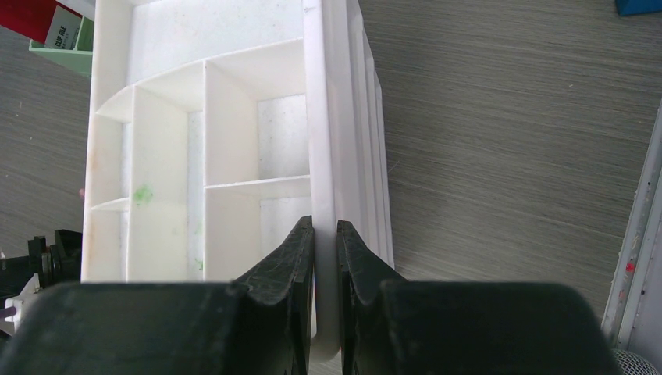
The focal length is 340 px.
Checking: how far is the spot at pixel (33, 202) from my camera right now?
52.0 cm
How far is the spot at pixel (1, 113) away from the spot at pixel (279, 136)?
63.6 cm
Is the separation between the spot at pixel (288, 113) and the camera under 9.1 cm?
no
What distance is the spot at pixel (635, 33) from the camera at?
33.1 cm
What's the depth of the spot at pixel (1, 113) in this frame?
56.2 cm
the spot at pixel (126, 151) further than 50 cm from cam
no
